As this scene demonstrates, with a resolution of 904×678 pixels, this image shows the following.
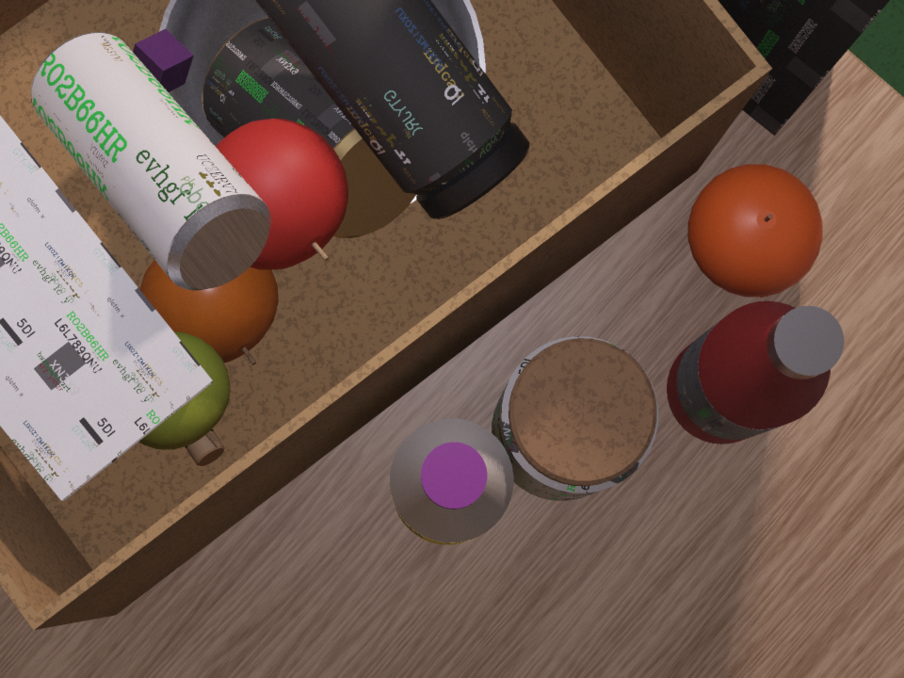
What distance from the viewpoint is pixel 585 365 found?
0.885 meters

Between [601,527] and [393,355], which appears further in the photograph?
[601,527]

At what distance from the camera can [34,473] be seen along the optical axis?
1.015m

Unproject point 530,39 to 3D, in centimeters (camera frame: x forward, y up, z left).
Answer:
(104.8, 16.7, -4.4)

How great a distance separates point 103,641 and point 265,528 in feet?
0.345

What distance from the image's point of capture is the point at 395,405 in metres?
1.026

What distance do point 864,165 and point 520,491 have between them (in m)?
0.265

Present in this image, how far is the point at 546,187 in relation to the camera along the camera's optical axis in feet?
3.408

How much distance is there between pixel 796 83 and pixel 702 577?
27.0 cm

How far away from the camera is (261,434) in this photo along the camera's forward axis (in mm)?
1020

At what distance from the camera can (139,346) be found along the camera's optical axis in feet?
2.729

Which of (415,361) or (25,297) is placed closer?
(25,297)

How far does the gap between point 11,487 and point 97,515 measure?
0.225 ft

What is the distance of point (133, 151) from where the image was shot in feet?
2.713

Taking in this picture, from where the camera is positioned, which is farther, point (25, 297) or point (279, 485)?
point (279, 485)

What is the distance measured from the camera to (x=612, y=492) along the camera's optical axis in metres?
1.023

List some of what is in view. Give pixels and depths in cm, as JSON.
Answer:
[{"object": "block", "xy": [165, 58], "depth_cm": 96.1}, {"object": "jar", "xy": [575, 418], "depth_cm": 88.2}]

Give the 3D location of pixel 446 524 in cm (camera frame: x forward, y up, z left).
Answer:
(88.1, -8.7, 0.2)
